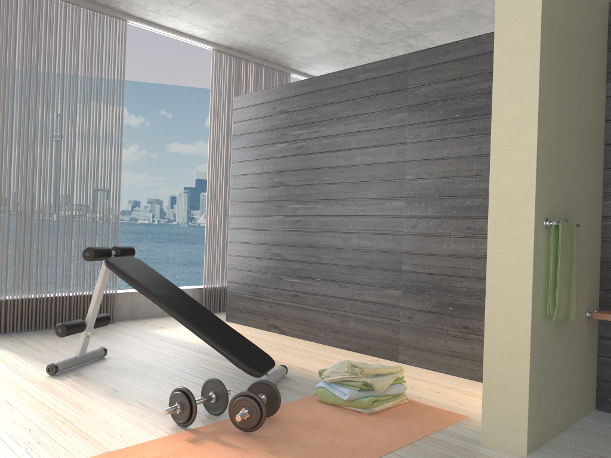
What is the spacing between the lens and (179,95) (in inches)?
1312

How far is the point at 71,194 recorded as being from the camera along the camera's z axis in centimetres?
446

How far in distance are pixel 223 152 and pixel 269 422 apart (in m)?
3.62

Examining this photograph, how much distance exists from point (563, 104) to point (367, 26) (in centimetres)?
283

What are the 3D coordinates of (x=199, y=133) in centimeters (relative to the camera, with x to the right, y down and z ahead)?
(-673, -605, 3365)

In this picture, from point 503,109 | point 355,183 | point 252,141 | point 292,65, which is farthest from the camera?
point 292,65

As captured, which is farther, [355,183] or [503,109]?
[355,183]

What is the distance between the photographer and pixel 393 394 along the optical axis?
2.68 meters

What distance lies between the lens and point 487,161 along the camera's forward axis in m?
3.23

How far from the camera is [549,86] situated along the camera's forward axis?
2239 millimetres

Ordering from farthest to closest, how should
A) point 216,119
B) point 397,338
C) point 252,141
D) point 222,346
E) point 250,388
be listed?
point 216,119, point 252,141, point 397,338, point 222,346, point 250,388

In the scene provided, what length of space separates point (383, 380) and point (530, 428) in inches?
27.9

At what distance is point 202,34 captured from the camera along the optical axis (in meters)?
5.15

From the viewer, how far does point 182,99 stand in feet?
109

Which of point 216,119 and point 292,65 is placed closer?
point 216,119

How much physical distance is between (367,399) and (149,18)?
3.93m

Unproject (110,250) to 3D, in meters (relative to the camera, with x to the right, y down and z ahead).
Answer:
(-1.17, 0.13, 3.18)

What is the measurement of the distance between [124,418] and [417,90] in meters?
2.68

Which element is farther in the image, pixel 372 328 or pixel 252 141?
pixel 252 141

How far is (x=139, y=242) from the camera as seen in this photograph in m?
32.7

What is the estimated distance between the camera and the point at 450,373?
3.37 metres

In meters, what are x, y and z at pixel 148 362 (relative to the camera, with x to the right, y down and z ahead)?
(-1.02, 0.86, 3.42)

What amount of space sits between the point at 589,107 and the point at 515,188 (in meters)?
0.77
